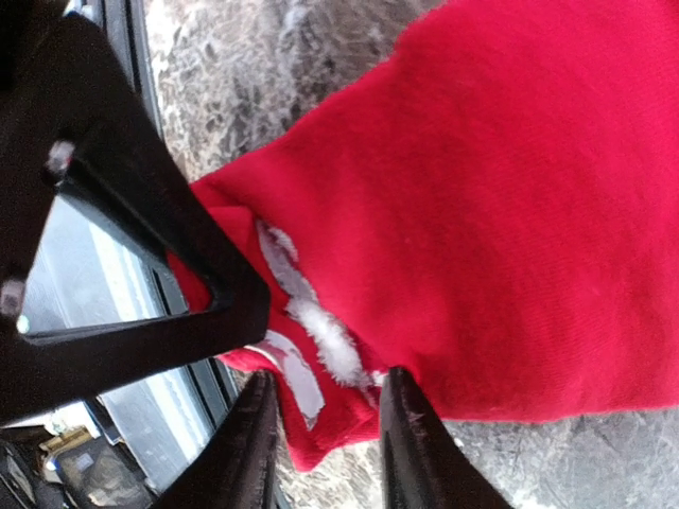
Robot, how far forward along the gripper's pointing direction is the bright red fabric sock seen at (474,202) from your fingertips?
0.7 cm.
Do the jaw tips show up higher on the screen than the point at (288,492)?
Yes.
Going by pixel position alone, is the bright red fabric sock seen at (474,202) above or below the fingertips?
Above.
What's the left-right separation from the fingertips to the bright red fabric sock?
Right: 2.5 cm.
